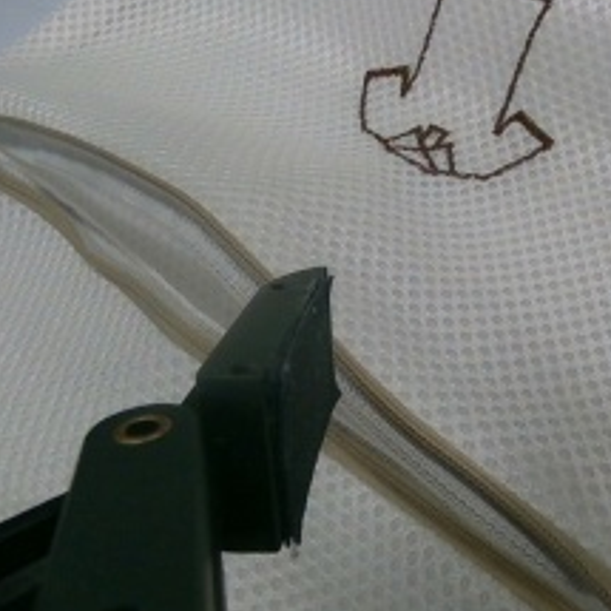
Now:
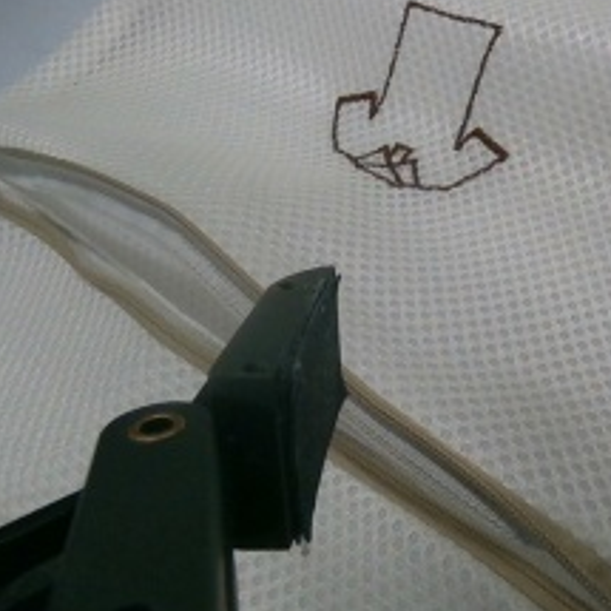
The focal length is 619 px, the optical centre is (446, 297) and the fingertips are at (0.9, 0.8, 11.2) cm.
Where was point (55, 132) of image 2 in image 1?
[58, 100]
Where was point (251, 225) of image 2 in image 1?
[272, 213]
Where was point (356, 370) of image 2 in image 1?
[373, 369]
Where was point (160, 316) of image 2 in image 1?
[169, 309]
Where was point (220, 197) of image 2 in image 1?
[239, 181]
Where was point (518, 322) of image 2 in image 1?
[556, 330]
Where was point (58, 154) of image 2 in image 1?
[60, 127]
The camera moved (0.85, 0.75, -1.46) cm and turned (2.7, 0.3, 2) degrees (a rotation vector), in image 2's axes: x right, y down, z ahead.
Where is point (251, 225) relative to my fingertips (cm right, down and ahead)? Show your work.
Match in image 1: (272, 213)
Lens distortion: small
Without the rotation = (272, 213) rotated by (-2.7, -0.3, -2) degrees = (267, 249)
Parallax in y = 249 - 225 = 24 px
Pixels from centre = 249 - 297 = -48 px
Depth = (focal length * move down - pixels from centre * move ahead) / parallax = (619 * 0.75 - (-48) * (-1.46)) / 24 = (464.25 - 70.08) / 24 = 394.17 / 24 = 16.4 cm
Right of the camera = (x - centre x) * depth / focal length = (251 - 446) * 16.4 / 619 = -5.2 cm
Down from the camera = (y - centre y) * depth / focal length = (225 - 297) * 16.4 / 619 = -1.9 cm
From the fingertips = (right, down, depth) - fingertips = (-5.2, -1.9, 16.4) - (0.9, 0.8, 11.2) = (-6.1, -2.7, 5.2) cm
Between the fingers? no
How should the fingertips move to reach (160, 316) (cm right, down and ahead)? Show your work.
Match in image 1: (169, 309)
Lens distortion: small
Without the rotation = (169, 309) rotated by (-2.7, -0.3, -2) degrees = (166, 348)
Parallax in y = 348 - 316 = 32 px
Pixels from centre = 348 - 297 = 51 px
Depth = (focal length * move down - pixels from centre * move ahead) / parallax = (619 * 0.75 - 51 * (-1.46)) / 32 = (464.25 - (-74.46)) / 32 = 538.71 / 32 = 16.8 cm
Right of the camera = (x - centre x) * depth / focal length = (160 - 446) * 16.8 / 619 = -7.8 cm
Down from the camera = (y - centre y) * depth / focal length = (316 - 297) * 16.8 / 619 = 0.5 cm
From the fingertips = (right, down, depth) - fingertips = (-7.8, 0.5, 16.8) - (0.9, 0.8, 11.2) = (-8.7, -0.3, 5.6) cm
Between the fingers? no
